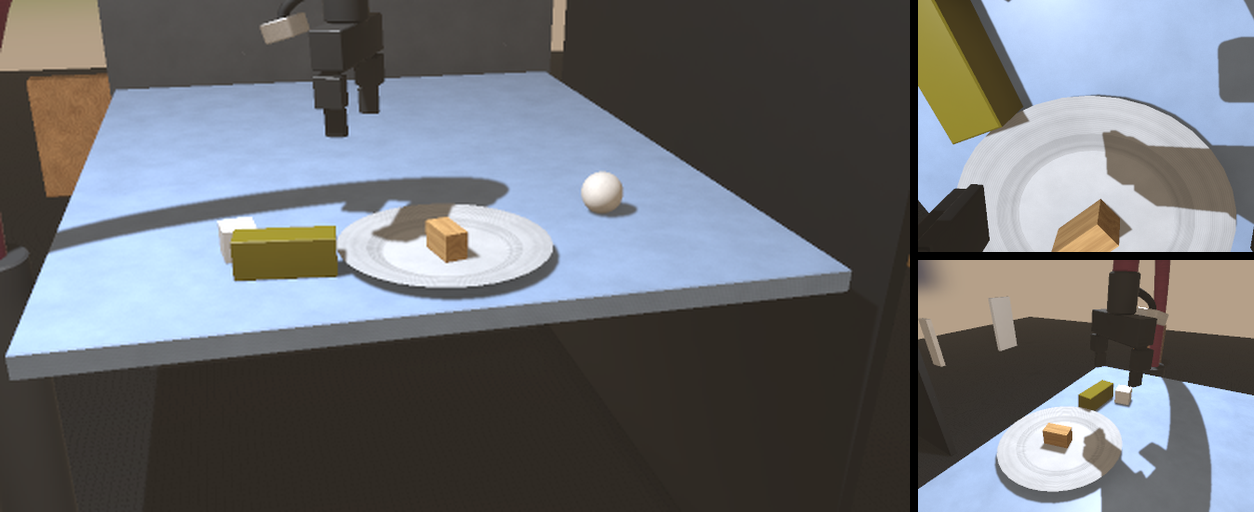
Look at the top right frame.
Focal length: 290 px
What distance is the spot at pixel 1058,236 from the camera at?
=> 0.295 m
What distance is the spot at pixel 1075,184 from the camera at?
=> 0.286 m
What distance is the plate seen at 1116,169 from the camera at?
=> 0.274 m
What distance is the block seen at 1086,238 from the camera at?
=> 0.264 m
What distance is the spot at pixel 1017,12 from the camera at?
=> 0.236 m
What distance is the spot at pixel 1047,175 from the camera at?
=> 0.286 m
